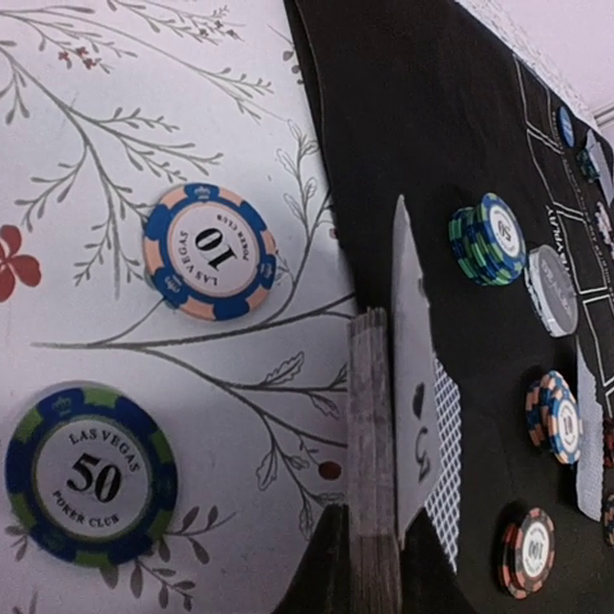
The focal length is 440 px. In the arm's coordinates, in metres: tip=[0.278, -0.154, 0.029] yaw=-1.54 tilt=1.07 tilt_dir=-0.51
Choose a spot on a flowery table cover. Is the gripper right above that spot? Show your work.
Flowery table cover: pixel (108, 102)
Going straight down, the gripper lands at: (310, 515)
Gap right in the image: about -0.081 m
Gap up in the image: about 0.103 m
Image right, in the arm's axes = (cos(yaw), sin(yaw)) = (cos(-1.54), sin(-1.54)) = (0.031, -1.000)
Image up, in the arm's axes = (-sin(yaw), cos(yaw)) = (1.000, 0.031)
Move = gap right * image right + gap up * image up = -0.081 * (0.031, -1.000) + 0.103 * (1.000, 0.031) = (0.100, 0.084) m
Target = tip + move = (0.278, -0.154) + (0.100, 0.084) = (0.378, -0.070) m
Length of the move = sqrt(0.100^2 + 0.084^2) = 0.131 m
Lined up (within 0.02 m)? 0.131 >= 0.02, so no
